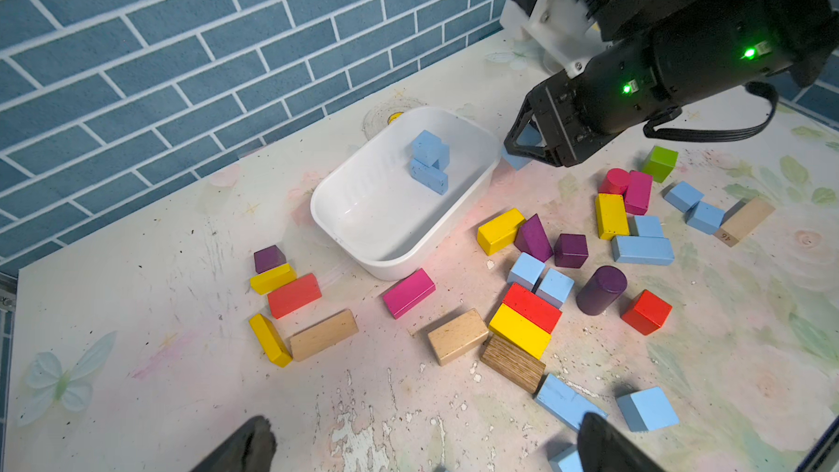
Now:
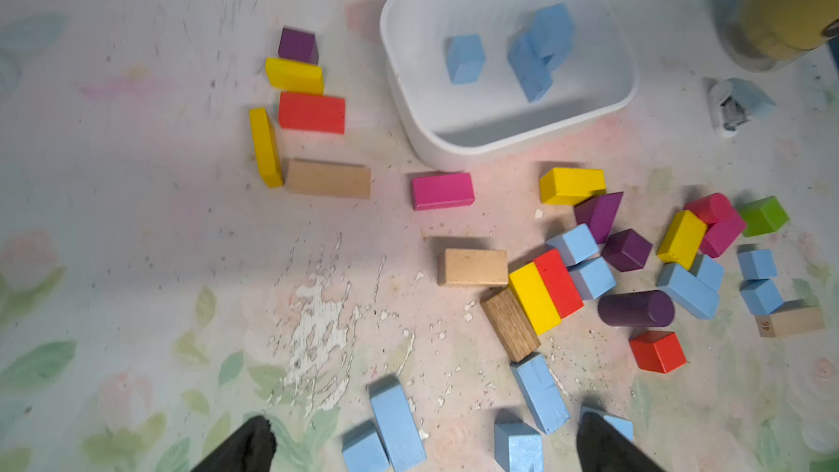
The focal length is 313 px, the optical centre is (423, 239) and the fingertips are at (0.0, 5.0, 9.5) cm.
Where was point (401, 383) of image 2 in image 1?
[449, 470]
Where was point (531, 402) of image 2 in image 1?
[567, 422]
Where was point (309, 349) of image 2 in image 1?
out of view
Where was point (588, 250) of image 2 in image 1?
[537, 269]
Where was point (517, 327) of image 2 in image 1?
[517, 362]
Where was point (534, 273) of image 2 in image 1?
[508, 310]
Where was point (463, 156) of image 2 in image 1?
[408, 260]
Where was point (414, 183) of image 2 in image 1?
[386, 299]
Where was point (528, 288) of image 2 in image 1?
[510, 325]
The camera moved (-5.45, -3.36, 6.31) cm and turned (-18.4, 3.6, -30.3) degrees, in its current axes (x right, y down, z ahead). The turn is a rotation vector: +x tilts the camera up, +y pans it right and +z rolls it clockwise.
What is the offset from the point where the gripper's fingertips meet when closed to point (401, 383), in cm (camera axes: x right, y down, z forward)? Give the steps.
Same point in image 1: (449, 470)
Lens distortion: small
Corrected for the turn = (449, 470) rotated by (18.4, -3.6, 30.3) degrees = (349, 326)
Shift in y = 326 − 383 = -57 px
Pixels from centre = 326 − 239 = 87 px
Depth = (focal length × move down − pixels from centre × move ahead) / shift = (313 × (-3.36) − 87 × 6.31) / (-57) = (-1051.68 − 548.97) / (-57) = -1600.65 / (-57) = 28.1 cm
Right of the camera ≈ -1.9 cm
Down from the camera ≈ 12.0 cm
From the fingertips = (right, down, depth) − fingertips = (-1.9, 12.0, 28.1) − (0.0, 5.0, 9.5) = (-1.9, 7.0, 18.6) cm
Would the fingertips close on that exact spot? no
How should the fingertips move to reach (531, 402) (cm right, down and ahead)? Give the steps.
Same point in image 1: (567, 422)
Lens distortion: small, but non-square pixels can throw off triangulation
Depth by eye ≈ 27.9 cm
Right of the camera ≈ 9.7 cm
Down from the camera ≈ 13.6 cm
From the fingertips = (right, down, depth) − fingertips = (9.7, 13.6, 27.9) − (0.0, 5.0, 9.5) = (9.7, 8.6, 18.4) cm
Would the fingertips close on that exact spot? no
